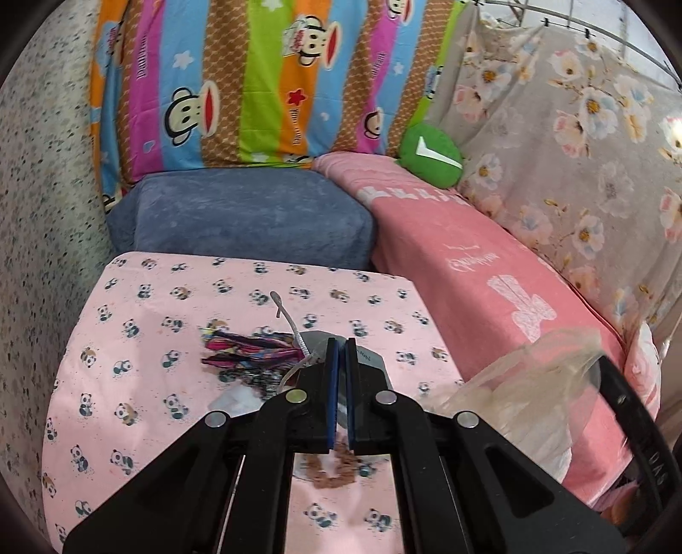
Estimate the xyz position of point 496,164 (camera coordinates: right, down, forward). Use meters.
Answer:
(0.729, -0.530, 0.998)

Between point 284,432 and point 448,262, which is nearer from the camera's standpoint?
point 284,432

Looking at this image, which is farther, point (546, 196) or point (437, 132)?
point (437, 132)

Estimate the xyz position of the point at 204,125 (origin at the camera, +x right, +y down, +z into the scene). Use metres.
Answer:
(-0.435, -0.480, 0.648)

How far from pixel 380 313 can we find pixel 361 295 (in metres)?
0.054

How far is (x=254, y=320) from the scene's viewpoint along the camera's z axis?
39.7cm

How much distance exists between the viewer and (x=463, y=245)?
75.7cm

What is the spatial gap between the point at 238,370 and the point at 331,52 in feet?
3.163

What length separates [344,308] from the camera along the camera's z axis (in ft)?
1.556

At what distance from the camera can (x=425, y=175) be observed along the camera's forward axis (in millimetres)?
1189

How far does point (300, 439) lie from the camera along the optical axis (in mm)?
66

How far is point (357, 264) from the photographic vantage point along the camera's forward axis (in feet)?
2.982

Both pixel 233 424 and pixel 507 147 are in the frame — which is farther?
pixel 507 147

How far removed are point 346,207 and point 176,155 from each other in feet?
1.966

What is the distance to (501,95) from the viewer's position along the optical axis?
82.7 cm

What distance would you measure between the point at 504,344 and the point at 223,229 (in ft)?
2.324

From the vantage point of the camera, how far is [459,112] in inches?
40.88
